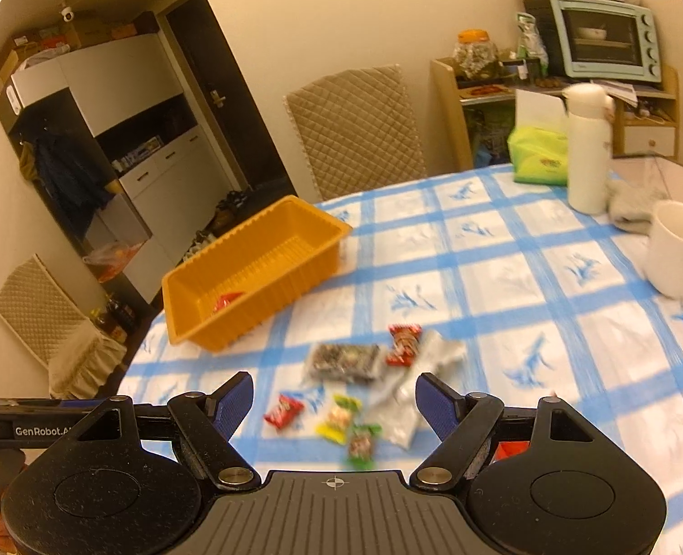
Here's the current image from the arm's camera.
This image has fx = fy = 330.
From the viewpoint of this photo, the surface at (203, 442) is 0.06 m away.
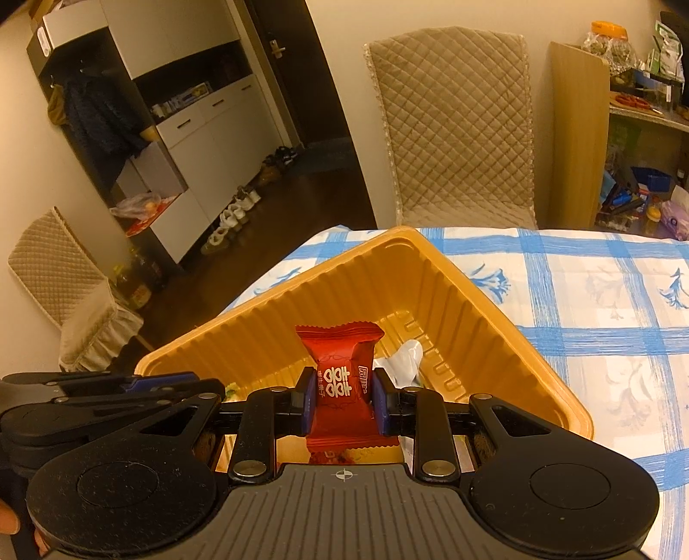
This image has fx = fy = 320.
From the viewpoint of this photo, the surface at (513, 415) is 0.08 m away.
